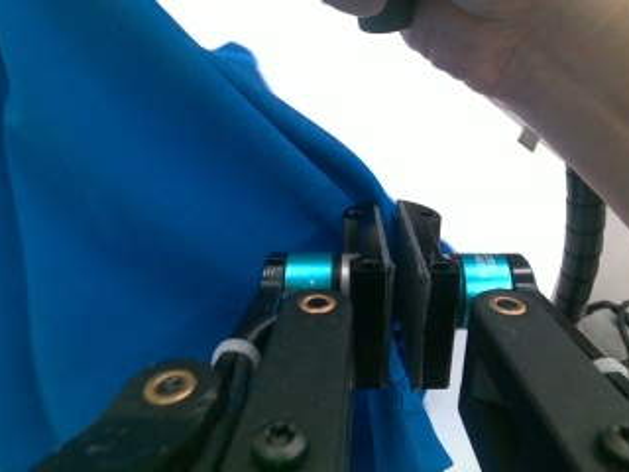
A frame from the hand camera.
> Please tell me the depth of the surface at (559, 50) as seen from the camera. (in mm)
~132mm
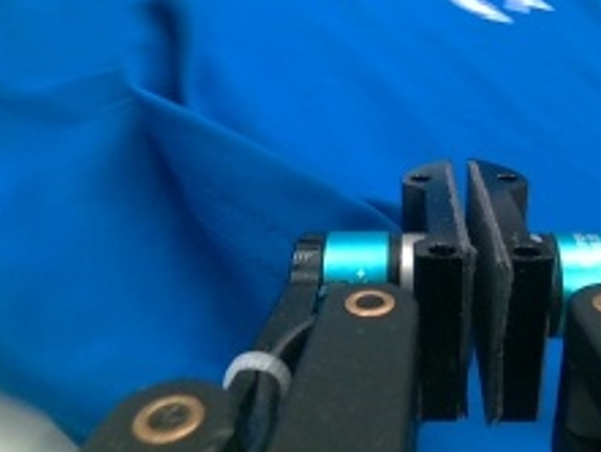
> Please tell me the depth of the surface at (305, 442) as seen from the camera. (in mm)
~54mm
